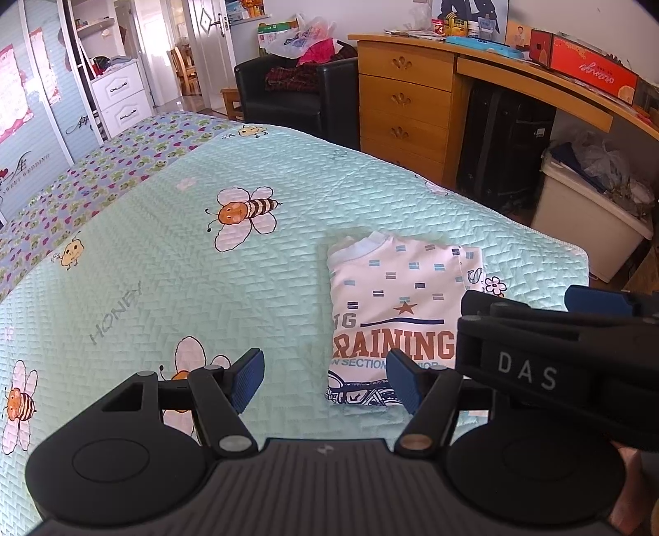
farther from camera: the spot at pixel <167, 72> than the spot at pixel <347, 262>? yes
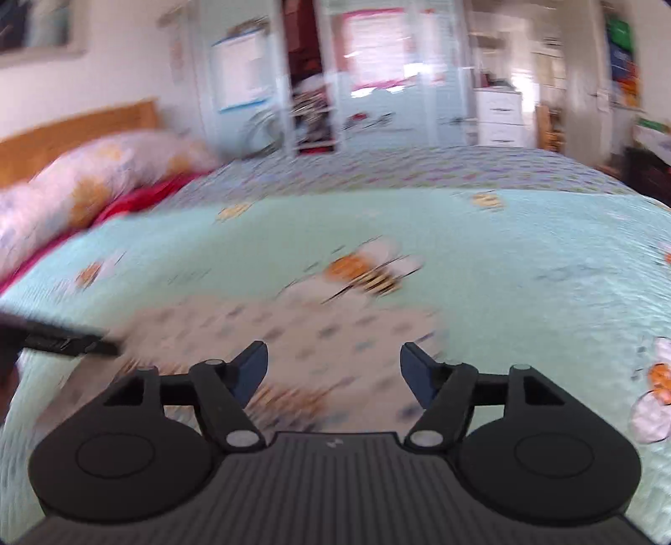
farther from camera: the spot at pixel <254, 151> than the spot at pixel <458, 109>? yes
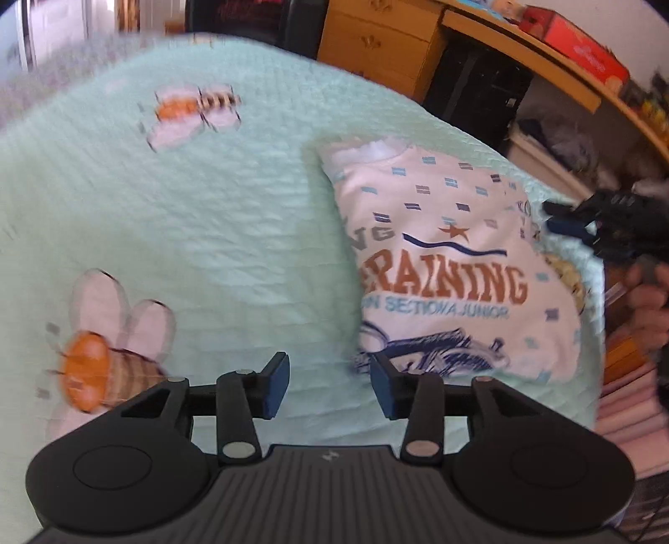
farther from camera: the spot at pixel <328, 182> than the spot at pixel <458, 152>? no
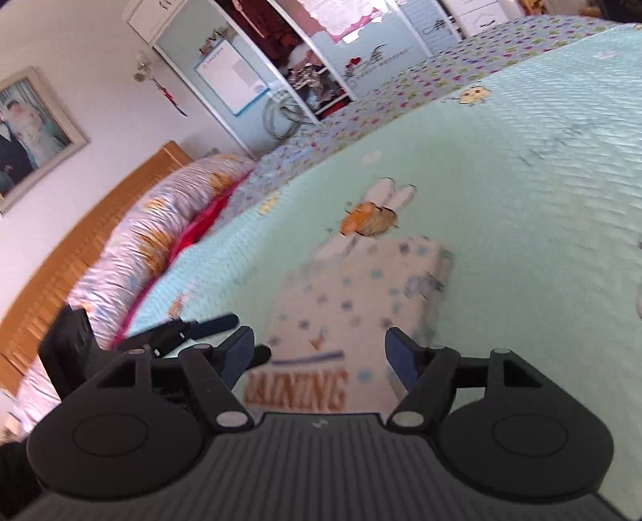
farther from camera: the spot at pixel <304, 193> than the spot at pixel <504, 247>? yes
